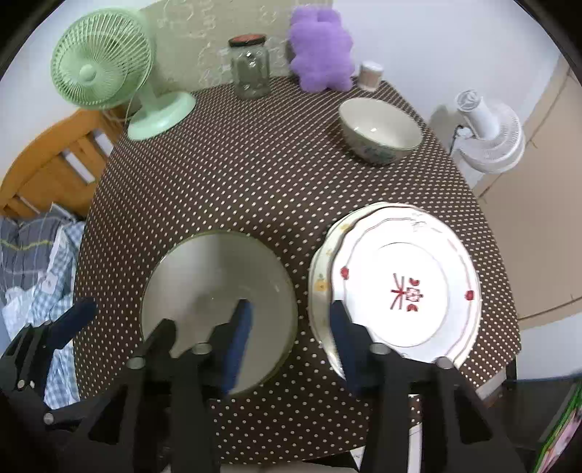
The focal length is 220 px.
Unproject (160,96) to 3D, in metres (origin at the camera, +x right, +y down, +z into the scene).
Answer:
(-0.315, -0.373, 0.389)

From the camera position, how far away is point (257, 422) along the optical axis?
0.594ft

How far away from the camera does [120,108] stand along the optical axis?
376mm

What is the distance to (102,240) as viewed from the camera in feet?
0.859

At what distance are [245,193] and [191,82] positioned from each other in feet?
1.320

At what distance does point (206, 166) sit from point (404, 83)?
0.629m

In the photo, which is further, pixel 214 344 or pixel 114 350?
pixel 114 350

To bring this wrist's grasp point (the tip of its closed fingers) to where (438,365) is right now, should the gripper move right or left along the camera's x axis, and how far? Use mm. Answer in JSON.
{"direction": "right", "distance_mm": 54}

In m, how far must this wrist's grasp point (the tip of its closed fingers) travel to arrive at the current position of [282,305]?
0.018

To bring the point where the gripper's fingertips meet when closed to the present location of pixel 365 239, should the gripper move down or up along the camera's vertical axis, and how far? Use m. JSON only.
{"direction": "up", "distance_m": 0.046}

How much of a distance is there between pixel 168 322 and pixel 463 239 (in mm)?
369

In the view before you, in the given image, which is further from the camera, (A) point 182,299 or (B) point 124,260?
(B) point 124,260

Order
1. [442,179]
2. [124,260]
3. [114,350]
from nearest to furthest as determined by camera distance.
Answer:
1. [114,350]
2. [124,260]
3. [442,179]

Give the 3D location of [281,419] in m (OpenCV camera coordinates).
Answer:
(-0.008, 0.176, 0.182)

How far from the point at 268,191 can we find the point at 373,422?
10.91 inches

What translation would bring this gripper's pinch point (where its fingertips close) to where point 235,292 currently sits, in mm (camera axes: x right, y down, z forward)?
(-44, -2, 43)

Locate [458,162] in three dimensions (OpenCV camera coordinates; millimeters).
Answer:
(604, -309, 586)

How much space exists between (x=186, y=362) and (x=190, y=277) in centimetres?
11.5

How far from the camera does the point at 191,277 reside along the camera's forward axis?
0.565 ft

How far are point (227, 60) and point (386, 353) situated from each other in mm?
599

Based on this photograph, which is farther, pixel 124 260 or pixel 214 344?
pixel 124 260

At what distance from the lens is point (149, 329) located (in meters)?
0.146

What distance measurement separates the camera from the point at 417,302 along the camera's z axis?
0.205 meters

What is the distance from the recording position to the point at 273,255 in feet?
0.519

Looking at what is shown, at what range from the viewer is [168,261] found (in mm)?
167

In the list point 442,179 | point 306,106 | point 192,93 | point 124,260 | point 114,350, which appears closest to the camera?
point 114,350

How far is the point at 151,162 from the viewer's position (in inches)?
12.69
